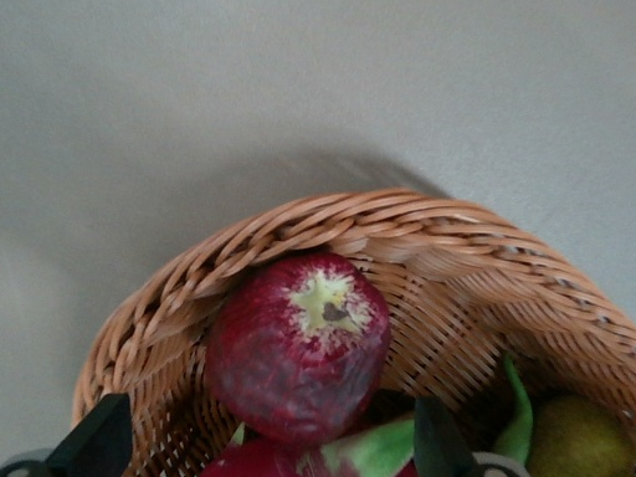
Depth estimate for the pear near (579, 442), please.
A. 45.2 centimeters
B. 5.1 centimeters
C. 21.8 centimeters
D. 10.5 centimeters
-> C
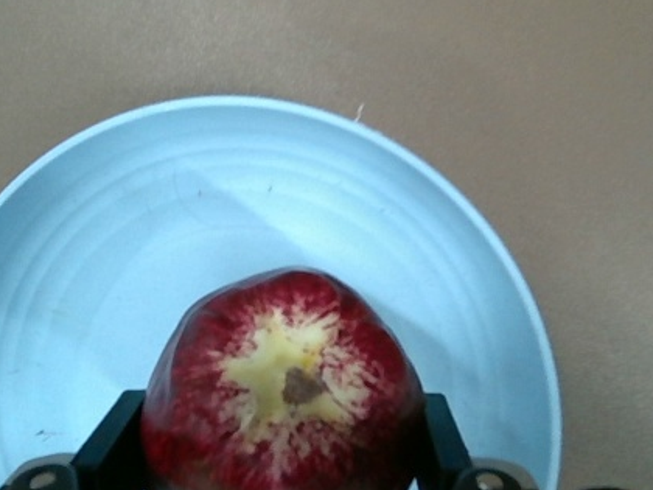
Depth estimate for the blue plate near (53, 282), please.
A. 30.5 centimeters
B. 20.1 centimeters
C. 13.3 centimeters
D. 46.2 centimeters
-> B
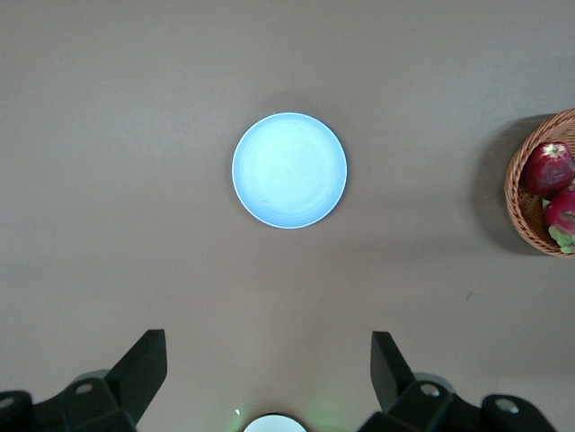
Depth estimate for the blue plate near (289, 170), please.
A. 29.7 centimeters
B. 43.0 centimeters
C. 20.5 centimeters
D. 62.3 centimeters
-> D
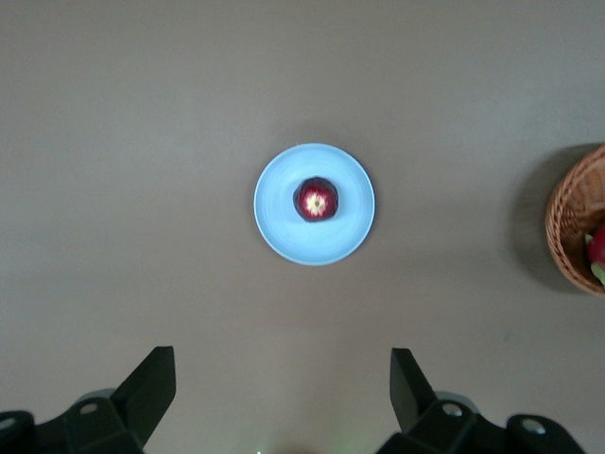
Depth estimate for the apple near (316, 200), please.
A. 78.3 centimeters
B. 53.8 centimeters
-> B
